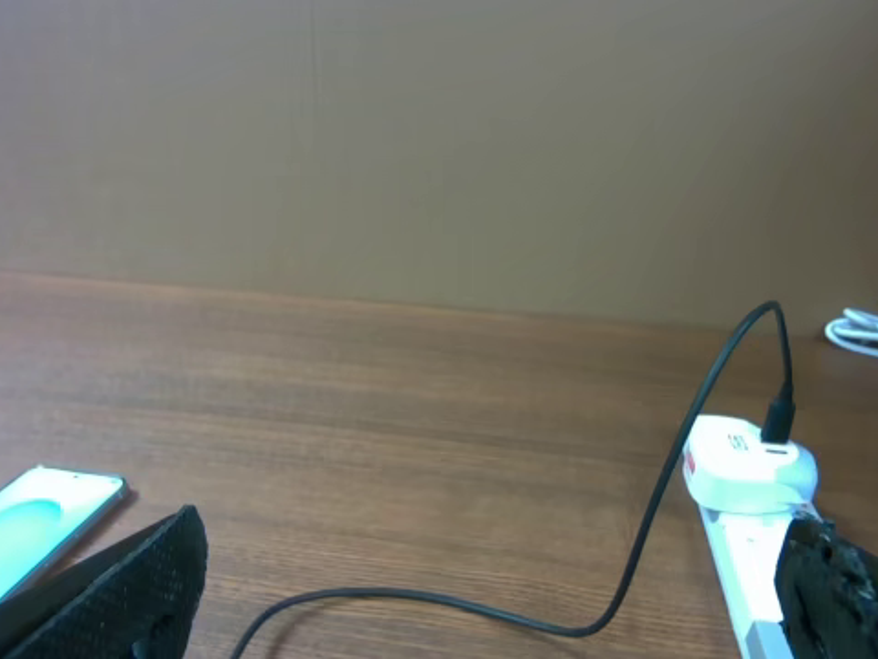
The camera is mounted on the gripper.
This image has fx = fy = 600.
The gap from the gripper tips to the phone is around 34.9 centimetres.
